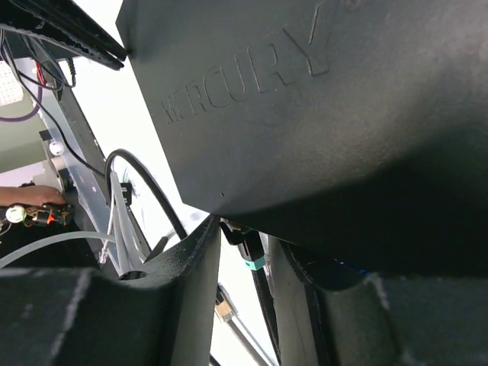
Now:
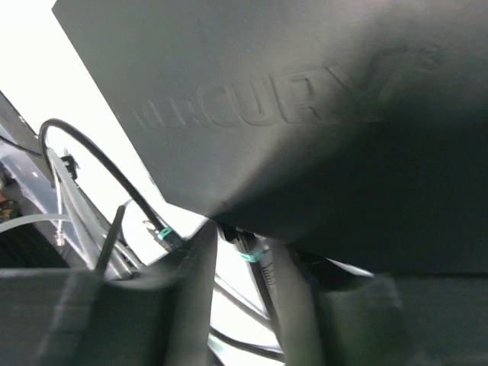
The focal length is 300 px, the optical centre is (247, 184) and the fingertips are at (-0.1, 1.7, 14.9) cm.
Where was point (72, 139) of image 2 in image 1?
[132, 169]
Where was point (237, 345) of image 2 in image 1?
out of view
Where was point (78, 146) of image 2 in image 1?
[137, 176]
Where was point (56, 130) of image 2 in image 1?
[122, 160]
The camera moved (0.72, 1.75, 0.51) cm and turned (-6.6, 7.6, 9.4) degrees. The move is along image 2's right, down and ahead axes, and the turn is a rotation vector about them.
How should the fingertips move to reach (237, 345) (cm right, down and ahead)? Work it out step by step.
Same point in image 1: out of view, so can't triangulate
Depth by eye ≈ 32.9 cm
Right of the camera = (x − centre x) × depth / focal length = (237 − 247) × 32.9 / 300 = -1.1 cm
Down from the camera = (y − centre y) × depth / focal length = (345 − 184) × 32.9 / 300 = 17.7 cm
Offset = (right, down, depth) − fingertips = (-1.1, 17.7, 32.9) − (-0.1, 1.7, 14.9) = (-1.0, 16.0, 18.0) cm
Between the fingers? no
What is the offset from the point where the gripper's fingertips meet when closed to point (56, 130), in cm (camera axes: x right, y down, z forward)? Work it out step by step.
Same point in image 1: (122, 160)
Lens distortion: small
With the camera's turn undone = (122, 160) rotated by (6.6, -7.6, -9.4) degrees = (65, 148)
Parallax in y = 148 − 130 = 18 px
Pixels from centre = 148 − 184 = -36 px
Depth = (focal length × move down − pixels from centre × move ahead) / parallax = (300 × 1.75 − (-36) × 0.51) / 18 = (525 − (-18.36)) / 18 = 543.36 / 18 = 30.2 cm
Right of the camera ≈ -19.5 cm
Down from the camera ≈ -5.6 cm
Offset = (right, down, depth) − fingertips = (-19.5, -5.6, 30.2) − (-0.1, 1.7, 14.9) = (-19.4, -7.3, 15.3) cm
Between the fingers? no
